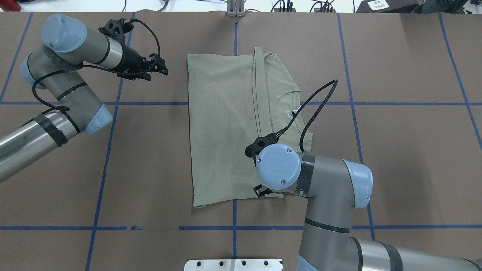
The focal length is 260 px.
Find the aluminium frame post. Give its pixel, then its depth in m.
(235, 8), 0.991 m
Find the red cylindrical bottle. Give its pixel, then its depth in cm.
(6, 5), 112.0 cm
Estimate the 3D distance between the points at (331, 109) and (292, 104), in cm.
13.8
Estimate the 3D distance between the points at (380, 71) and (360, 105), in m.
0.165
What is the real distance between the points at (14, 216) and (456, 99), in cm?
144.8
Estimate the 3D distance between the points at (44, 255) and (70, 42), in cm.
58.5
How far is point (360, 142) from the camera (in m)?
0.854
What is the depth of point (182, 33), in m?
1.000
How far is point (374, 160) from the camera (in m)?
0.830
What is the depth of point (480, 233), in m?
0.764
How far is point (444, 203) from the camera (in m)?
0.792
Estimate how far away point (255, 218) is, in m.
0.765
